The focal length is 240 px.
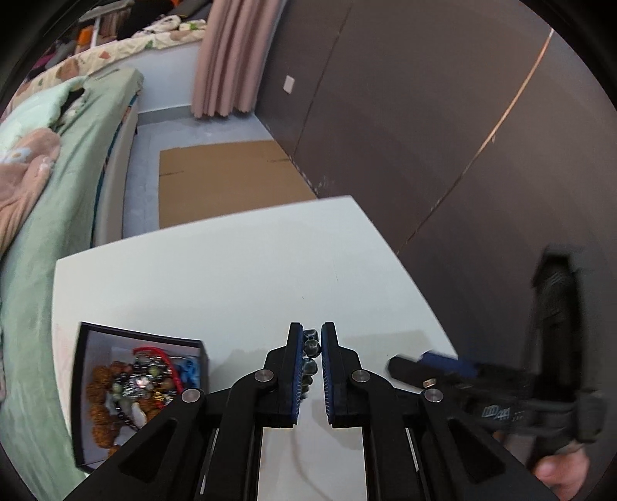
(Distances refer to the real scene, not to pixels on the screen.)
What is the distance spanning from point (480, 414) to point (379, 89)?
32.99 inches

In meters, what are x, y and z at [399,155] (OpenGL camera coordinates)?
(0.268, 0.337, -0.622)

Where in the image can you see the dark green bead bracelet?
[311, 355]

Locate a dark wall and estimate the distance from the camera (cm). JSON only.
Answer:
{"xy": [444, 116], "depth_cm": 45.5}

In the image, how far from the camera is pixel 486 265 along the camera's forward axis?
481 mm

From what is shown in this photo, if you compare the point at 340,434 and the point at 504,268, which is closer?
the point at 340,434

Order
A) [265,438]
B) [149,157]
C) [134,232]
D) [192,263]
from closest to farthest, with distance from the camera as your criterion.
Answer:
[265,438] → [192,263] → [134,232] → [149,157]

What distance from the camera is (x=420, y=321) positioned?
269mm

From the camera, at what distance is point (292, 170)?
1110 millimetres

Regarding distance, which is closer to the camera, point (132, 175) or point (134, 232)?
point (134, 232)

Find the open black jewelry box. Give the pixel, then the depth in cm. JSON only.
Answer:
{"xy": [131, 385], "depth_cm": 12.5}

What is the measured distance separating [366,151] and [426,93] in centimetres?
30.2

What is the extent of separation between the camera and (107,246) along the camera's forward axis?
19.9 cm

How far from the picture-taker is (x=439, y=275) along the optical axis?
0.62 m

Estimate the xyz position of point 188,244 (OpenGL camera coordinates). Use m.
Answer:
(-0.135, 0.026, -0.238)

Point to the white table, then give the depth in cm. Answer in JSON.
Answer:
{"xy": [232, 270], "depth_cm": 23.8}

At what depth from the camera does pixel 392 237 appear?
74.1 cm

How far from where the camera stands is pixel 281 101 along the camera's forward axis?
1.07 metres

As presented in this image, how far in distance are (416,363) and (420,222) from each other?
0.59 meters

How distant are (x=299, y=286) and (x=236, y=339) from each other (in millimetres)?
87

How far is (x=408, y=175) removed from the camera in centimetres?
61.9
